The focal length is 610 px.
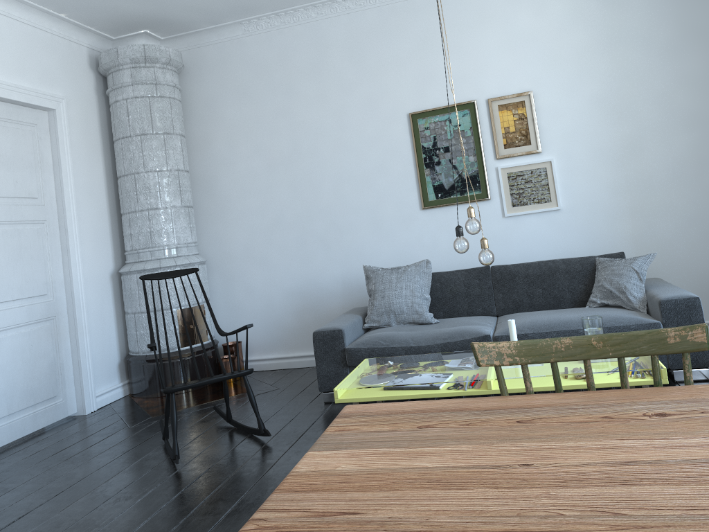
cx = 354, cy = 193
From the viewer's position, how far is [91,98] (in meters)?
5.22

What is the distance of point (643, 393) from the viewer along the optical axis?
1.16 meters

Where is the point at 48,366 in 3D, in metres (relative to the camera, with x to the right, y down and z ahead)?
(-2.21, 1.25, 4.42)

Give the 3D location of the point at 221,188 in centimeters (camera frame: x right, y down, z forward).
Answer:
(-121, -4, 555)

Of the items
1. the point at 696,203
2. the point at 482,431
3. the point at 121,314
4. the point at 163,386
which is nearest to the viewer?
the point at 482,431

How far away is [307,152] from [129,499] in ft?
10.3

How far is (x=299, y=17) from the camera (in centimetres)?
538

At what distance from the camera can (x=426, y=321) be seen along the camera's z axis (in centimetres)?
430

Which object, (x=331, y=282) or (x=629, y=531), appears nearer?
(x=629, y=531)

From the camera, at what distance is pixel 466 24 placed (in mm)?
5016

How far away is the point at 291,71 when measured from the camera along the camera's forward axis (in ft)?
17.7

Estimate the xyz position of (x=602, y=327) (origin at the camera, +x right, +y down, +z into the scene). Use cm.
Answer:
(117, 64, 288)

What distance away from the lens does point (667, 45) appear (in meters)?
4.62

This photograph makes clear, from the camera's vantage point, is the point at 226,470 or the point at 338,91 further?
the point at 338,91

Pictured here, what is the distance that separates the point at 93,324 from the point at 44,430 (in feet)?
2.75

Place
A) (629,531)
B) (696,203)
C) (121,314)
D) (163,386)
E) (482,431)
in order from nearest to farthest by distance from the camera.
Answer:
(629,531) < (482,431) < (163,386) < (696,203) < (121,314)

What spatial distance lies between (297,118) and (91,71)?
1821 mm

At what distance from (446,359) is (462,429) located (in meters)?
10.5

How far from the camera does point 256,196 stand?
215 inches

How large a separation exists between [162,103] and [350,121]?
1608 millimetres

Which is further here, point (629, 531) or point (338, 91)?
point (338, 91)

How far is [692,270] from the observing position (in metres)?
4.53

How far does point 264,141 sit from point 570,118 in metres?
2.59
